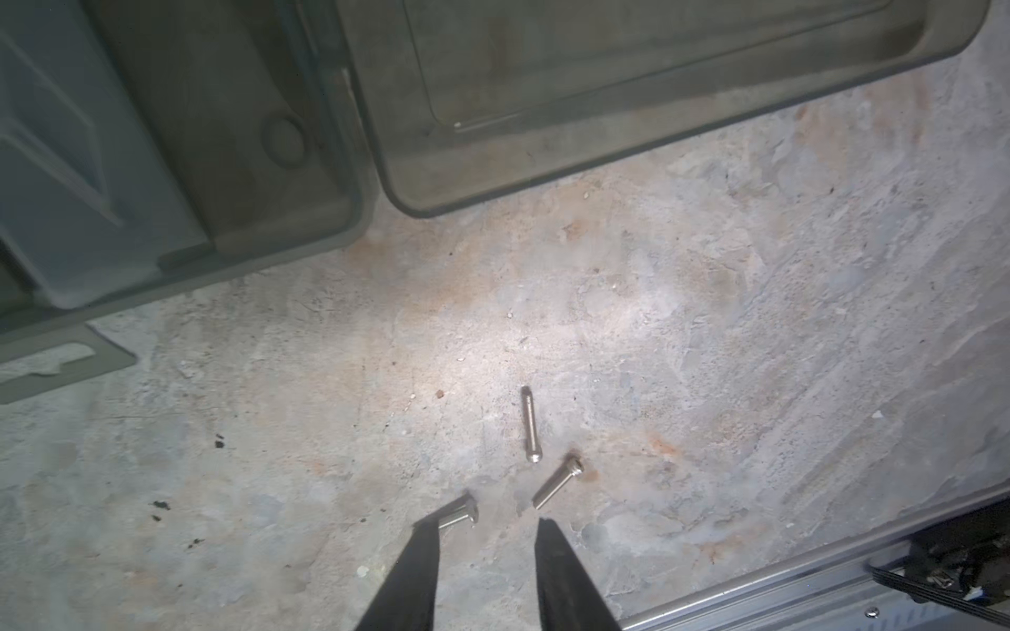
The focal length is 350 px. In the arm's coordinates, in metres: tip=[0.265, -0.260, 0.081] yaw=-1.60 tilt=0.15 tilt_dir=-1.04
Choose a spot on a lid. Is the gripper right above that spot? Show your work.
Lid: pixel (510, 93)
Going straight down, the gripper lands at: (469, 385)
Offset right in the picture ≈ 0.016 m
Offset up in the picture ≈ 0.108 m
Picture right, in the arm's axes = (cos(yaw), sin(yaw)) = (cos(-1.60), sin(-1.60)) = (-0.029, -1.000)
Picture up, in the arm's axes = (-sin(yaw), cos(yaw)) = (1.000, -0.029)
Move = offset right × picture right + offset up × picture up = 0.016 × (-0.029, -1.000) + 0.108 × (1.000, -0.029) = (0.108, -0.019) m
Goal = tip + move = (0.265, -0.260) + (0.108, -0.019) = (0.373, -0.279) m
Distance to move = √(0.108² + (-0.019)²) = 0.110 m
Lined up (within 0.02 m)? 0.110 ≥ 0.02, so no
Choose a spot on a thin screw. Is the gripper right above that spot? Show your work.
Thin screw: pixel (569, 469)
Going straight down, the gripper lands at: (469, 385)
Offset right in the picture ≈ 0.049 m
Offset up in the picture ≈ -0.048 m
Picture right, in the arm's axes = (cos(yaw), sin(yaw)) = (cos(-1.60), sin(-1.60)) = (-0.029, -1.000)
Picture up, in the arm's axes = (-sin(yaw), cos(yaw)) = (1.000, -0.029)
Move = offset right × picture right + offset up × picture up = 0.049 × (-0.029, -1.000) + (-0.048) × (1.000, -0.029) = (-0.049, -0.048) m
Goal = tip + move = (0.265, -0.260) + (-0.049, -0.048) = (0.216, -0.308) m
Distance to move = √((-0.049)² + (-0.048)²) = 0.069 m
Lined up (within 0.02 m)? 0.069 ≥ 0.02, so no
